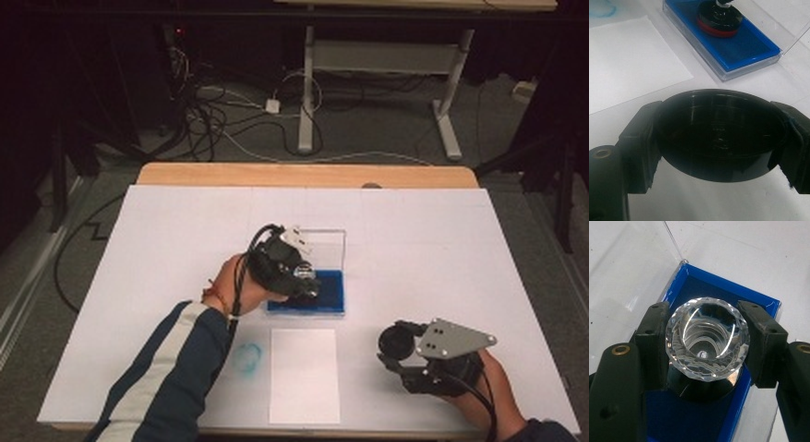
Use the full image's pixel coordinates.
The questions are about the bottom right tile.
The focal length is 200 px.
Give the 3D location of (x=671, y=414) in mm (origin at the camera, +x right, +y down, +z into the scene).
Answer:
(-18, 53, 127)

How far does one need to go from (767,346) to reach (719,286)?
0.09m

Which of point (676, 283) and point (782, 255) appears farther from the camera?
point (782, 255)

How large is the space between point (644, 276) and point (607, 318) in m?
0.05

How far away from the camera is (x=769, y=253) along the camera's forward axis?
0.19 meters

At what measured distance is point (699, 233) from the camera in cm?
19.3

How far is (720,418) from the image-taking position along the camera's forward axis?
12.8 centimetres

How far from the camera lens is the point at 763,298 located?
15.6cm

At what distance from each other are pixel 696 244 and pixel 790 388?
0.16 meters

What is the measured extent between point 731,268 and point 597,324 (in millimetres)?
124

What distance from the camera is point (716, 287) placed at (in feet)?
0.52

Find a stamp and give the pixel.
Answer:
(707, 339)

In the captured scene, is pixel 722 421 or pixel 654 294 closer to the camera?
pixel 722 421

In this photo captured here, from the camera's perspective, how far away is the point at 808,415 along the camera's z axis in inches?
2.28

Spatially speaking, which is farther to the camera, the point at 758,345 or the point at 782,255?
the point at 782,255

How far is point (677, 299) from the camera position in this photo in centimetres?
15.2

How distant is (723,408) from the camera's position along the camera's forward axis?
130 millimetres

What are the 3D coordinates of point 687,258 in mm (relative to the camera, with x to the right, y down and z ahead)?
(-11, -67, 183)
